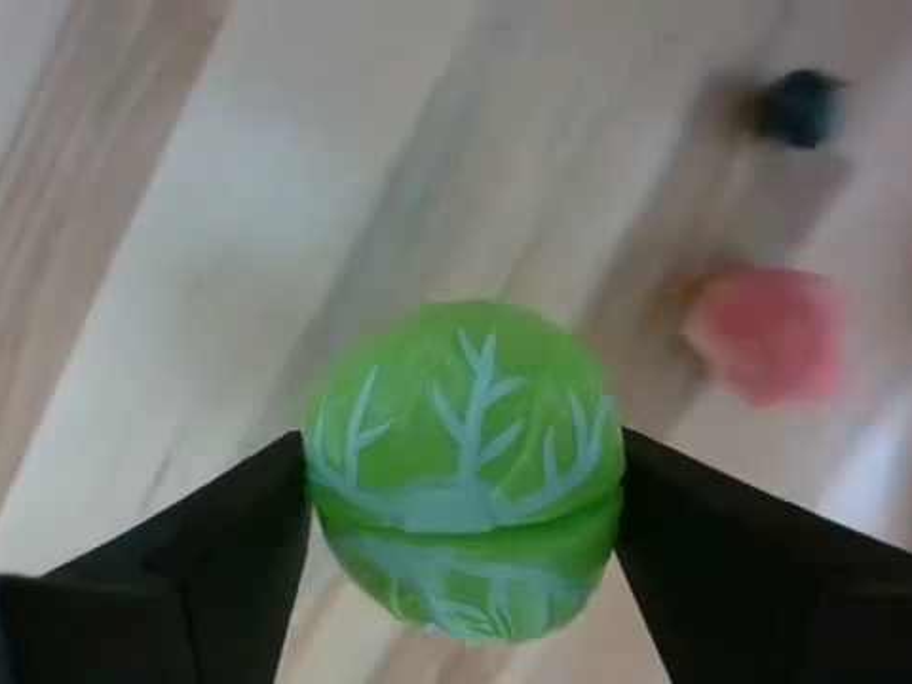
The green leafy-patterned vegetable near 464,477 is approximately 4.8 centimeters in width.
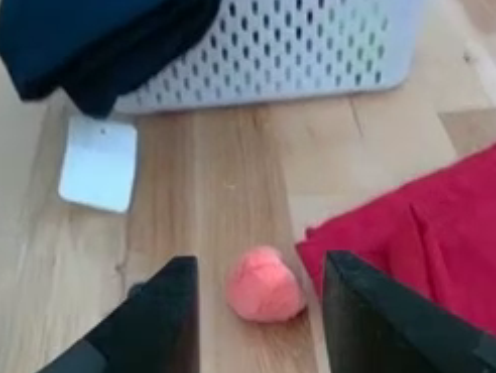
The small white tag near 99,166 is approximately 3.6 centimeters in width.
